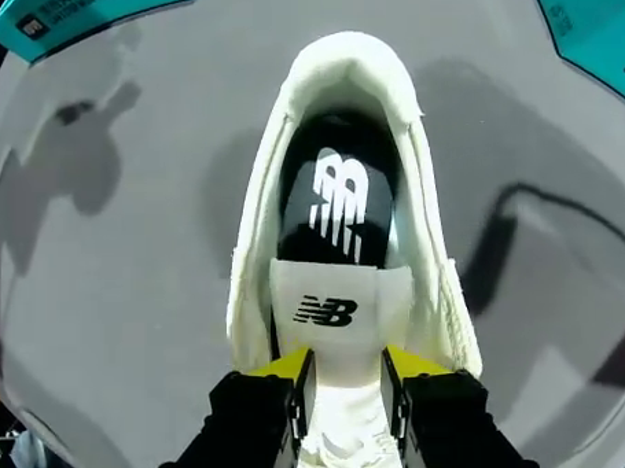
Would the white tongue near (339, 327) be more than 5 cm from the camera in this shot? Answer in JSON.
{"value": true}

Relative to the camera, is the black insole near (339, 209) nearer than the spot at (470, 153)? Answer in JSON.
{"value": true}

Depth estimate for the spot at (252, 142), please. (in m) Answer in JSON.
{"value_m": 0.204}

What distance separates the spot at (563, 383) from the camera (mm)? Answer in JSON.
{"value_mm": 173}

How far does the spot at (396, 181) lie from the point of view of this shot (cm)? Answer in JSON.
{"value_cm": 14.8}

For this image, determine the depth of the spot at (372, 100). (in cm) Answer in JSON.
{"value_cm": 9.8}

